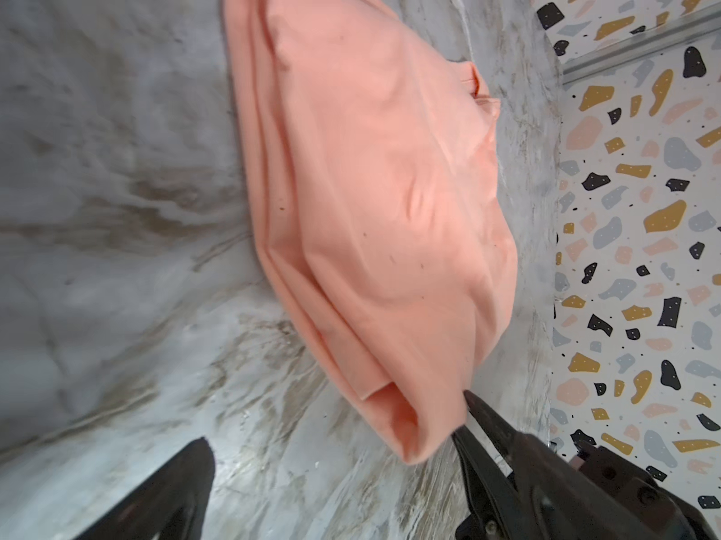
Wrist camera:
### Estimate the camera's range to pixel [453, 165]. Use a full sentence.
In this image, the depth of pixel [453, 165] is roughly 220 mm.

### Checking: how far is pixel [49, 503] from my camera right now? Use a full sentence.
From the lens, pixel [49, 503] is about 95 mm away.

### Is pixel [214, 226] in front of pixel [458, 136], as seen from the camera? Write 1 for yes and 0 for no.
1

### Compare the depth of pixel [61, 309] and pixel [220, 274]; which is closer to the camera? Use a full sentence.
When pixel [61, 309] and pixel [220, 274] are compared by distance to the camera, the closer is pixel [61, 309].

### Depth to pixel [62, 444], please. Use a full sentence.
Pixel [62, 444] sits 97 mm from the camera.

